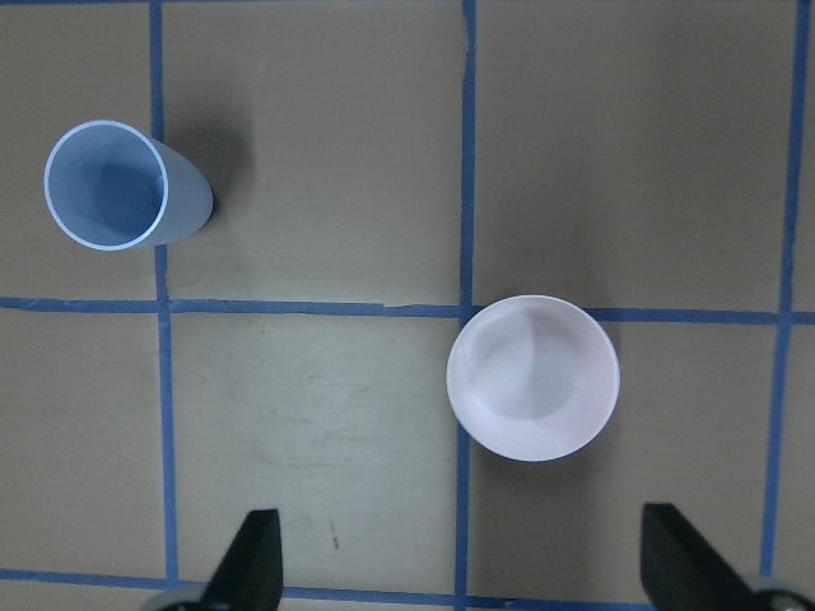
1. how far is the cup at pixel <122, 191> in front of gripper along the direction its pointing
Roughly 29.0 centimetres ahead of the tips.
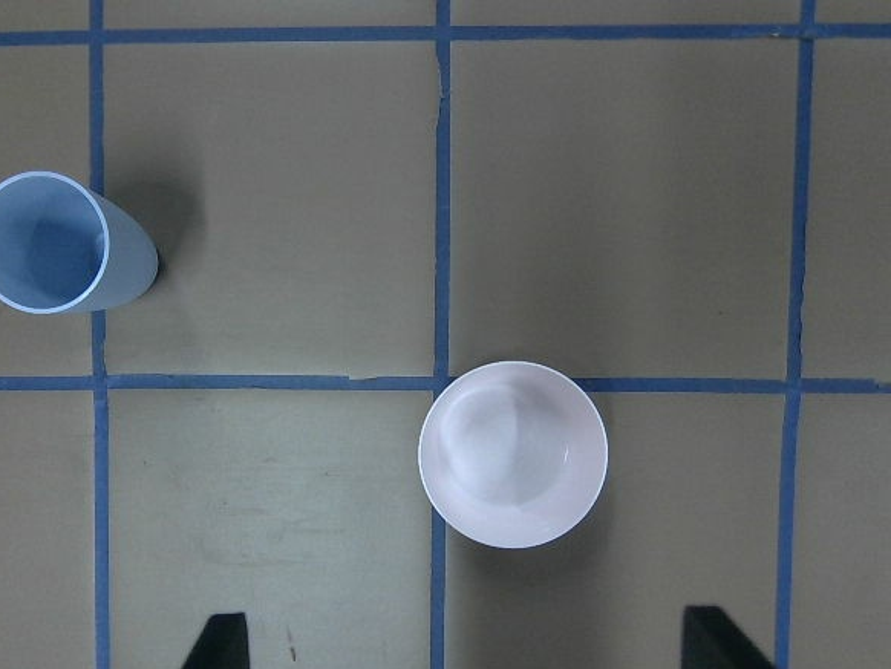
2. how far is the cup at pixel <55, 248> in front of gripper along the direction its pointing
Roughly 32.1 centimetres ahead of the tips.
